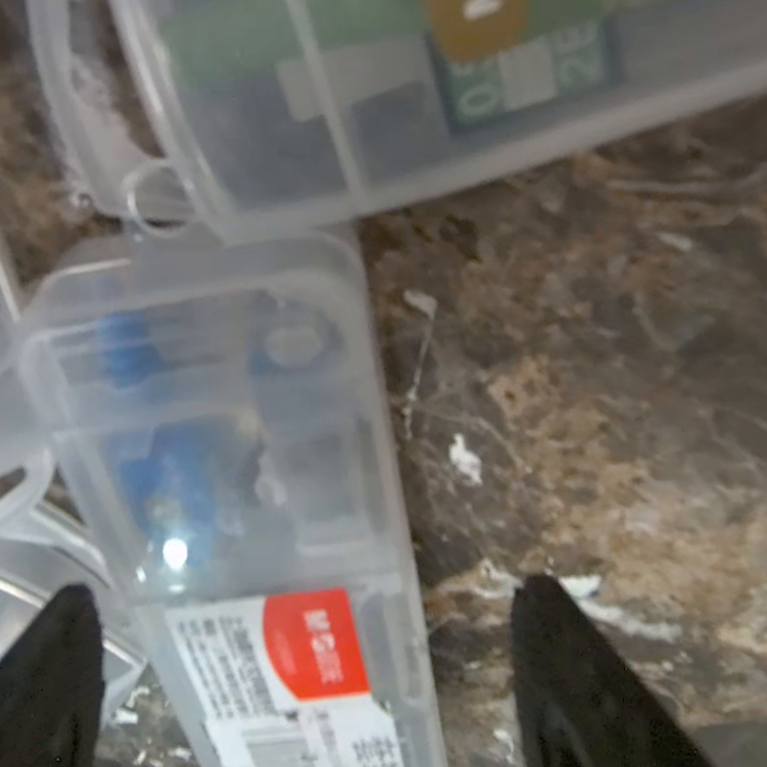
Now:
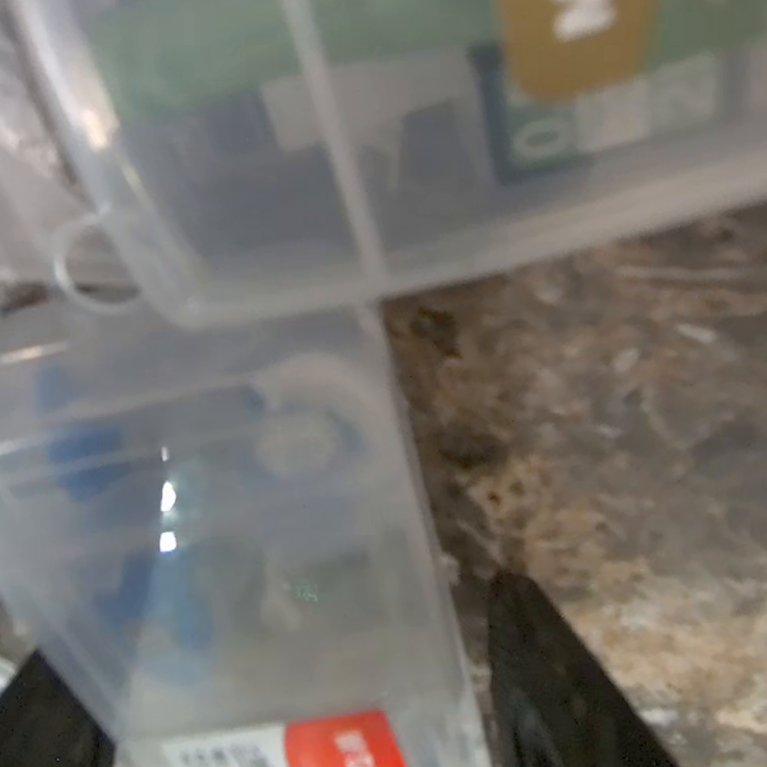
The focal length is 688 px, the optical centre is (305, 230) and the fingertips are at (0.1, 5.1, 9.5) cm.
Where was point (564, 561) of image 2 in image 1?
[572, 461]
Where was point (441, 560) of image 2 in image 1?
[463, 457]
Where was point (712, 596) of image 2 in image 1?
[706, 503]
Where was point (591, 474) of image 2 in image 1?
[594, 374]
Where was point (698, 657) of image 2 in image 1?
[697, 567]
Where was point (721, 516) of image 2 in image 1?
[709, 419]
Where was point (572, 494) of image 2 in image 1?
[577, 394]
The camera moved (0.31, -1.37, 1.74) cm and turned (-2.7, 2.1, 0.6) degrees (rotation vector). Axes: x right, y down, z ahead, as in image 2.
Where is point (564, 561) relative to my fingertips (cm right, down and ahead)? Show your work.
In image 1: (572, 461)
Lens distortion: small
With the camera's turn undone = (572, 461) rotated by (2.7, -2.1, -0.6) degrees = (542, 420)
Disparity in y = 420 - 561 = -141 px
Pixels from centre = 420 - 230 = 190 px
Depth = (focal length * move down - pixels from centre * move ahead) / disparity = (688 * (-1.37) - 190 * 1.74) / (-141) = (-942.56 - 330.6) / (-141) = -1273.16 / (-141) = 9.0 cm
Right of the camera: about 3.4 cm
Down from the camera: about 4.1 cm
Offset = (right, down, depth) - fingertips = (3.4, 4.1, 9.0) - (0.1, 5.1, 9.5) = (3.3, -1.0, -0.5) cm
Between the fingers? maybe
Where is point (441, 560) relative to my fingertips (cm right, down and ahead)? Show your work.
In image 1: (463, 457)
Lens distortion: small
With the camera's turn undone = (463, 457) rotated by (2.7, -2.1, -0.6) degrees = (437, 418)
Disparity in y = 418 - 560 = -142 px
Pixels from centre = 418 - 230 = 188 px
Depth = (focal length * move down - pixels from centre * move ahead) / disparity = (688 * (-1.37) - 188 * 1.74) / (-142) = (-942.56 - 327.12) / (-142) = -1269.68 / (-142) = 8.9 cm
Right of the camera: about 1.8 cm
Down from the camera: about 4.0 cm
Offset = (right, down, depth) - fingertips = (1.8, 4.0, 8.9) - (0.1, 5.1, 9.5) = (1.7, -1.1, -0.6) cm
Between the fingers? maybe
